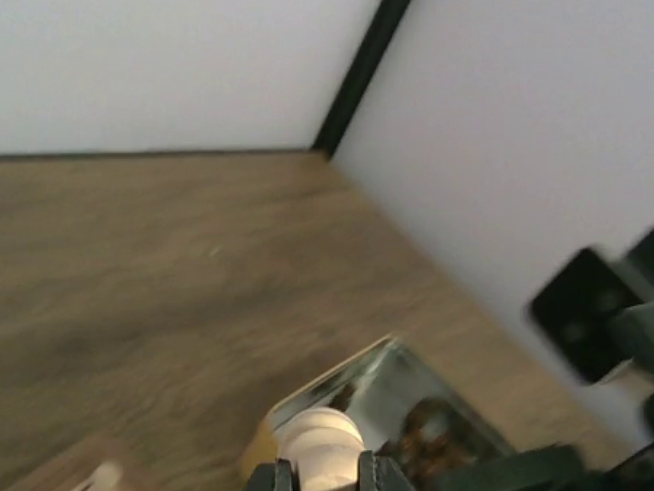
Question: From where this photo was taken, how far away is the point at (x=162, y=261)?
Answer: 0.542 metres

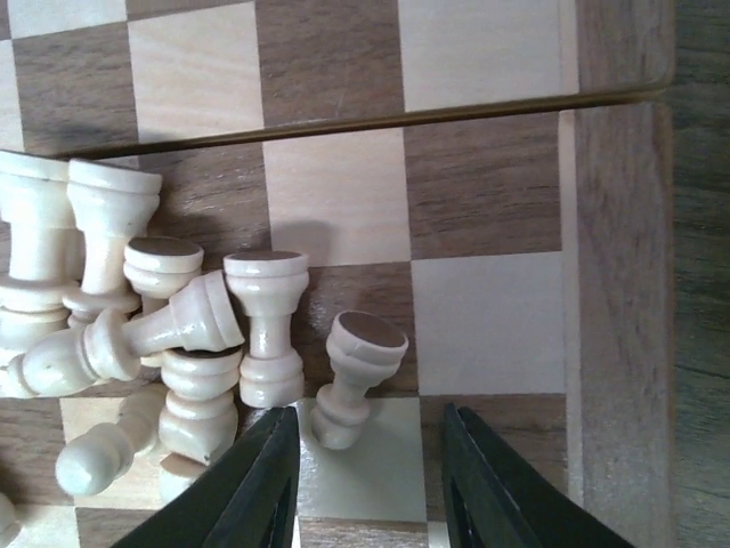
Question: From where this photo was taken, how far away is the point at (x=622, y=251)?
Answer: 0.088 metres

